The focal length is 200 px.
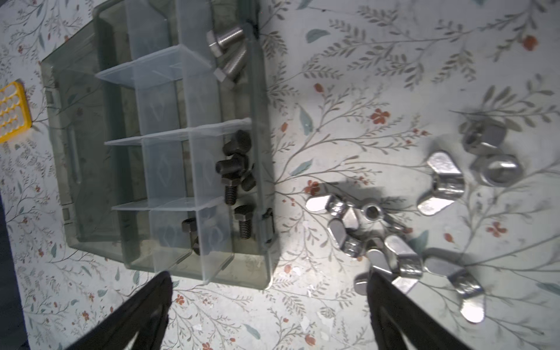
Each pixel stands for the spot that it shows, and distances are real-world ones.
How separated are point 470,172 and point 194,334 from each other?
1.230ft

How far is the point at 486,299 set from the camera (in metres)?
0.168

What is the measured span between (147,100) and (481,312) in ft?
1.180

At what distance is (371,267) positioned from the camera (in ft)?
0.638

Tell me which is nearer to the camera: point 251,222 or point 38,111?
point 251,222

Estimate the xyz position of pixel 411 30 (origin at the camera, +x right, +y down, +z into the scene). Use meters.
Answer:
(0.123, -0.114, 0.170)

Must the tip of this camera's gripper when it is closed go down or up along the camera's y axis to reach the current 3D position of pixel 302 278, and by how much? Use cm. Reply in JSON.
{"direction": "down", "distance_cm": 6.4}

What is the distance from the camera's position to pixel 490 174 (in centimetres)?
15.8

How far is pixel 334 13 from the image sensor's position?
0.620 ft

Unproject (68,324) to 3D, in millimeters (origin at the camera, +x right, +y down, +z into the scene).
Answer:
(-410, 293, 398)

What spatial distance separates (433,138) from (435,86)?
4.1cm

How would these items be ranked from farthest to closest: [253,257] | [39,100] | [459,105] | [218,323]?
1. [39,100]
2. [218,323]
3. [253,257]
4. [459,105]

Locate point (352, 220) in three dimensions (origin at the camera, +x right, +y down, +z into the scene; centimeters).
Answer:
(8.0, 4.6, 19.2)

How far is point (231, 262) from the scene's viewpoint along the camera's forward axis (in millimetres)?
234

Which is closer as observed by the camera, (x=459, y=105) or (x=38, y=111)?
(x=459, y=105)

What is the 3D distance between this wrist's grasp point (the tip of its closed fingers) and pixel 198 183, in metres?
0.126

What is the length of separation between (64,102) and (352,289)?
517 mm

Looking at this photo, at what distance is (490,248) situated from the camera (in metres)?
0.164

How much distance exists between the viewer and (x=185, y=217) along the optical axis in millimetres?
261

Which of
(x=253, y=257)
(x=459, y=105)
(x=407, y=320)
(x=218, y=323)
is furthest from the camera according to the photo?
(x=218, y=323)

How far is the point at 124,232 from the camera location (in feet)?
0.814

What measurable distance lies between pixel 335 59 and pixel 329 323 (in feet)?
0.858

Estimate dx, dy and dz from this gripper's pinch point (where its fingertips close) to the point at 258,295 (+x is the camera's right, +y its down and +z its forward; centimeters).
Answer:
(-1.3, 9.4, 14.9)

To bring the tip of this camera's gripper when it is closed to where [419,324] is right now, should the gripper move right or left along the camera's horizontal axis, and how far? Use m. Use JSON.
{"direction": "right", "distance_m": 0.051}

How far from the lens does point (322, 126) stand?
202 millimetres

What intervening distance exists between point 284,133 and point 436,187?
0.143 m

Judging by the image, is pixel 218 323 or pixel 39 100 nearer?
pixel 218 323
